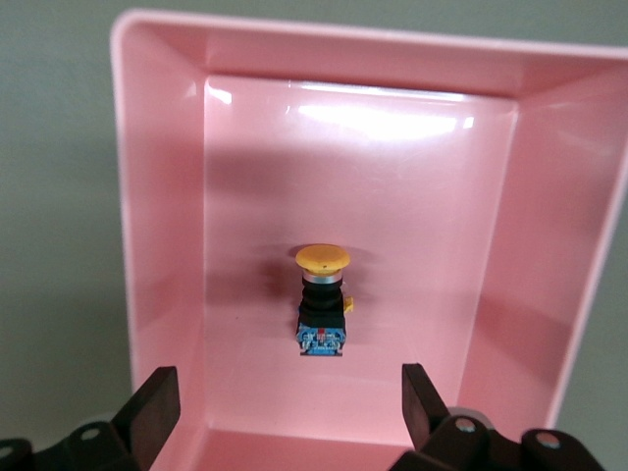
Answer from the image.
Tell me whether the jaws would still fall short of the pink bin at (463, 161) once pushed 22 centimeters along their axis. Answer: Nope.
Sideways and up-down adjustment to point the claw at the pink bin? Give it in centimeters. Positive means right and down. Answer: [+11.8, -10.1]
